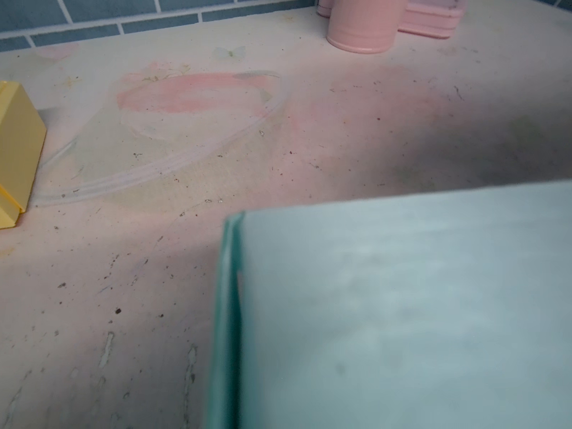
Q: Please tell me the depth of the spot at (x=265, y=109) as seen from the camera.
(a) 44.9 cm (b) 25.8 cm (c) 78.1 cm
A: (b) 25.8 cm
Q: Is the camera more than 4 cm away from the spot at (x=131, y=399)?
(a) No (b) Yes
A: (b) Yes
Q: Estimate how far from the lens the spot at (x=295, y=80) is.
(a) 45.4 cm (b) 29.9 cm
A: (b) 29.9 cm
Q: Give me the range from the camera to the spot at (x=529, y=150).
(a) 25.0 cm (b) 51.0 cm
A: (a) 25.0 cm
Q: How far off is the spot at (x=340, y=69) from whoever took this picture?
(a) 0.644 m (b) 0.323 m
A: (b) 0.323 m
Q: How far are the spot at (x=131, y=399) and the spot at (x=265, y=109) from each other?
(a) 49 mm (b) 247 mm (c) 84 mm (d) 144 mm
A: (b) 247 mm
